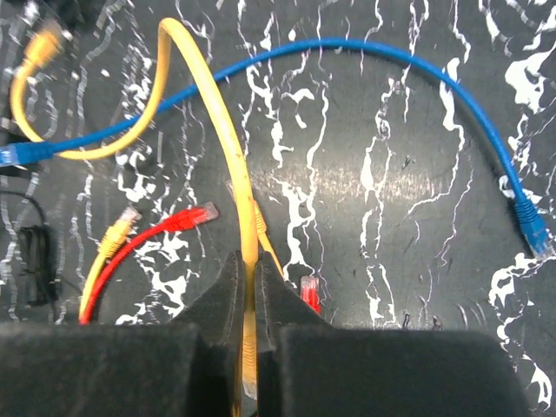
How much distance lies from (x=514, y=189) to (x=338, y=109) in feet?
0.440

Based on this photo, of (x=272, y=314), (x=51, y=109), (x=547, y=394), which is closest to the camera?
(x=272, y=314)

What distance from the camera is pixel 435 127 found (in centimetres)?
28.5

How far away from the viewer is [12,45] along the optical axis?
0.309m

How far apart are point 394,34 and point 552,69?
11.5 centimetres

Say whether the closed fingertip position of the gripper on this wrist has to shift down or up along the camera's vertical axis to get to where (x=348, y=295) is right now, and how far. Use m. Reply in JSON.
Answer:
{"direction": "down", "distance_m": 0.046}

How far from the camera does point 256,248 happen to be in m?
0.129

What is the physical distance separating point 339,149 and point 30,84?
0.866ft

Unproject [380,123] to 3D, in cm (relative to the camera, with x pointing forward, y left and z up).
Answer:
(28.8, -7.6, 6.3)

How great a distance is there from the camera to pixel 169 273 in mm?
294

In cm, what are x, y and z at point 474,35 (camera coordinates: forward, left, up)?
(28.5, -14.5, 12.8)

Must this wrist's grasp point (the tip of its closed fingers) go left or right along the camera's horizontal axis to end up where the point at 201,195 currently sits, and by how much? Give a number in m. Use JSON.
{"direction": "left", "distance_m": 0.044}

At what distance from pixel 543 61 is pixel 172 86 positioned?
0.277m

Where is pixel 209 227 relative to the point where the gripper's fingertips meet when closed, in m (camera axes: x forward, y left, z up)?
(0.145, 0.037, 0.004)

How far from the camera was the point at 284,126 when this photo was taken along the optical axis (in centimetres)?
29.2

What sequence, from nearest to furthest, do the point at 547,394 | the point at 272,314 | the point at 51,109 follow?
the point at 272,314 → the point at 547,394 → the point at 51,109

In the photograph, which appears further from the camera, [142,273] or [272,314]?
[142,273]

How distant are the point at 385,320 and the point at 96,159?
261 mm

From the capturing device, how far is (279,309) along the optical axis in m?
0.088

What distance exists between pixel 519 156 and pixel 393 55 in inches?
4.64

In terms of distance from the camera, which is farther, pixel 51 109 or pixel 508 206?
pixel 51 109

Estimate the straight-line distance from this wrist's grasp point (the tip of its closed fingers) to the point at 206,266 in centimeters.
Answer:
15.2

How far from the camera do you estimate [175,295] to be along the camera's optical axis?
0.964ft

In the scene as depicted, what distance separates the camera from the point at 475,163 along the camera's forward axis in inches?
11.13

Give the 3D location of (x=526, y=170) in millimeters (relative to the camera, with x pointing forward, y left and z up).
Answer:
(281, -179, 27)

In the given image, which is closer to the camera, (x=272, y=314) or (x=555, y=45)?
(x=272, y=314)

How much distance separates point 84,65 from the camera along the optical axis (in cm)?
30.4
